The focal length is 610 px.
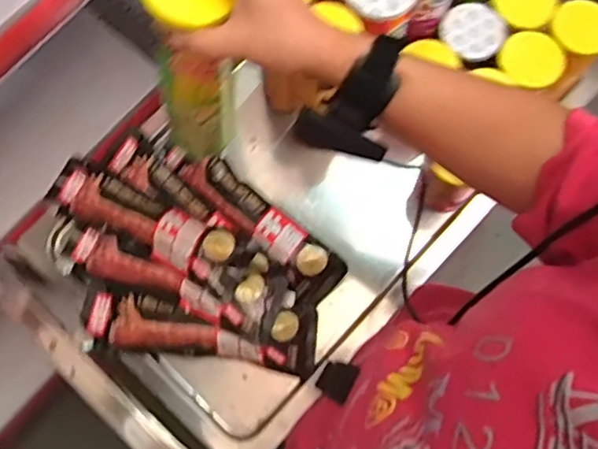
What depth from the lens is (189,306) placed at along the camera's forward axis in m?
0.698

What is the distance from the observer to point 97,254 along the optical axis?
72.1 cm

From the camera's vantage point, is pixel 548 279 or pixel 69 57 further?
pixel 69 57

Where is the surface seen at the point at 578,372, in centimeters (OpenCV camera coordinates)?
(11.2, 5.9, 24.4)

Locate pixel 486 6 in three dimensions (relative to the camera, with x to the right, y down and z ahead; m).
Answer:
(0.216, -0.251, 0.701)

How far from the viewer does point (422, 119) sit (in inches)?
17.15

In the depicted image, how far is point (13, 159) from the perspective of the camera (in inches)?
37.67

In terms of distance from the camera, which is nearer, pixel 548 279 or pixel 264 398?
pixel 548 279

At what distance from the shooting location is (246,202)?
2.393 feet

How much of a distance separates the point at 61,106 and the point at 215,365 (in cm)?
51.2

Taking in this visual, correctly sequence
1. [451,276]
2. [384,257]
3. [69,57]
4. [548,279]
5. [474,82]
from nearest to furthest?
1. [548,279]
2. [474,82]
3. [69,57]
4. [384,257]
5. [451,276]

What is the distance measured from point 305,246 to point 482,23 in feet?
1.073

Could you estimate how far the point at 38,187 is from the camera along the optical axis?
38.73 inches

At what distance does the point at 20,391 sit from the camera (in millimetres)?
1341

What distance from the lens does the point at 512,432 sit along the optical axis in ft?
0.839

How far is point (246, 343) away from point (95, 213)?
0.782 feet

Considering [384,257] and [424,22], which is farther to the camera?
[384,257]

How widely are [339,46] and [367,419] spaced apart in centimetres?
24.7

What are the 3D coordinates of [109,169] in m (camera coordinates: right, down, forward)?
(-0.235, -0.068, 0.756)

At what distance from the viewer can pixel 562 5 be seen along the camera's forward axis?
69.4 centimetres

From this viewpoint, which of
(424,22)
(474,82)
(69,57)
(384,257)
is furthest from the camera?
(384,257)

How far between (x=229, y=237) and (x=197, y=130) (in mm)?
148

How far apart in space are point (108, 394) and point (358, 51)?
382 millimetres
